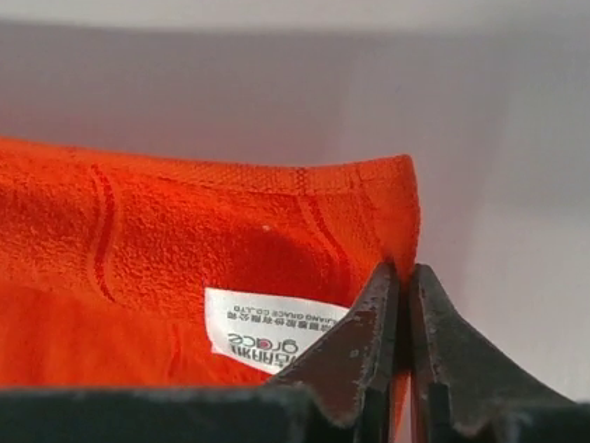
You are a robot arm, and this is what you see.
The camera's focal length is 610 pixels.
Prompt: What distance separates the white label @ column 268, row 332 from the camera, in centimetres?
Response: 18.4

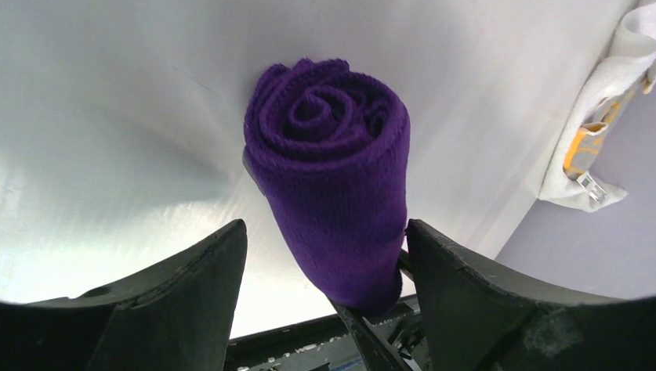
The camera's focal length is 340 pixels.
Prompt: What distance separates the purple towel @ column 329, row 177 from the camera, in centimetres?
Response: 10.3

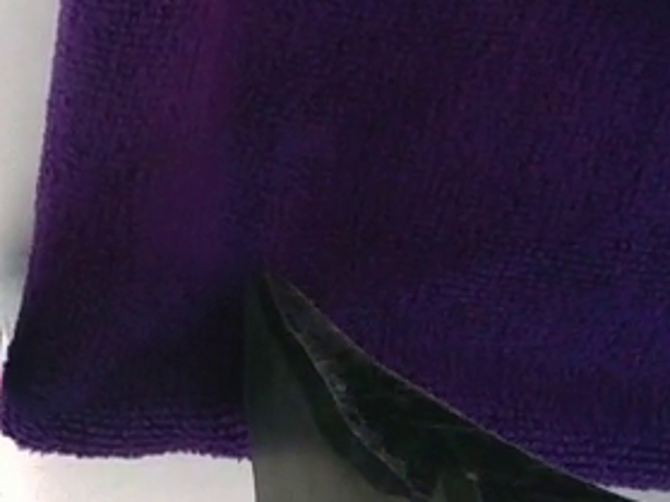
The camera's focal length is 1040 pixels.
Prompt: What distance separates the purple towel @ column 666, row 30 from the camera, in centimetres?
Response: 15.2

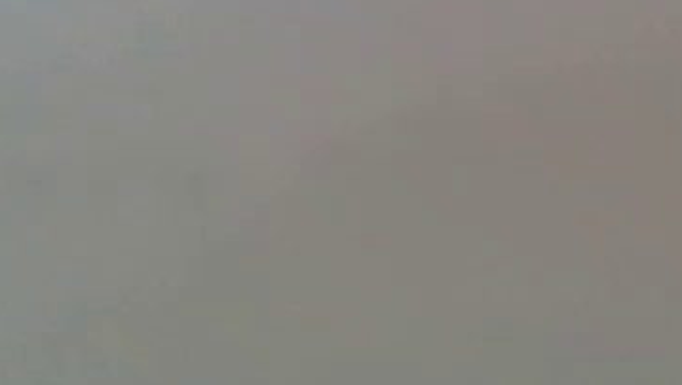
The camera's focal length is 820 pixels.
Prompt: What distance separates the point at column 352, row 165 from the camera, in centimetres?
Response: 13.2

